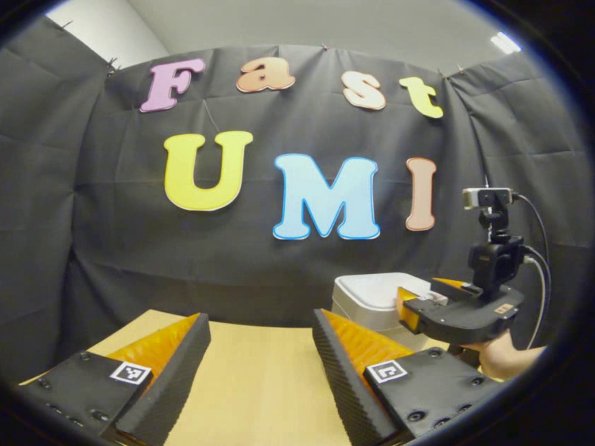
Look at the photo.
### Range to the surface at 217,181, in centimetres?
around 74.3 centimetres

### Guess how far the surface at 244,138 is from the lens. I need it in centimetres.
around 74.4 centimetres

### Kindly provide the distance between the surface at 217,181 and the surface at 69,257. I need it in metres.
around 0.826 metres

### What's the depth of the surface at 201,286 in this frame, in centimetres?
around 73.4 centimetres

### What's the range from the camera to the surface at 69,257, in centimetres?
around 61.2 centimetres

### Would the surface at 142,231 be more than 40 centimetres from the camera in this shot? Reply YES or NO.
YES

